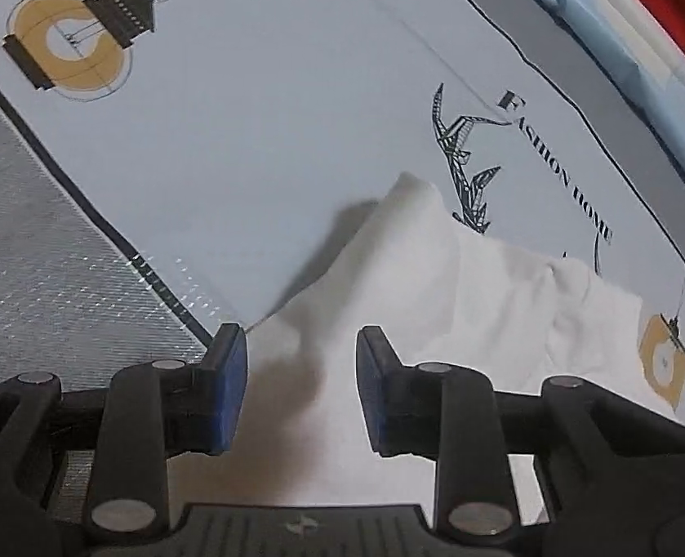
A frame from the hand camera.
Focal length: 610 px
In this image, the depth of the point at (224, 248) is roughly 247 millimeters.
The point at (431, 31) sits 363 millimeters from the camera.
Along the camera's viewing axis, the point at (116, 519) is 62 millimeters out.
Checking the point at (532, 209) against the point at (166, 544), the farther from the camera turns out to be the point at (532, 209).
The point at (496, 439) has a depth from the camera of 83 millimeters.
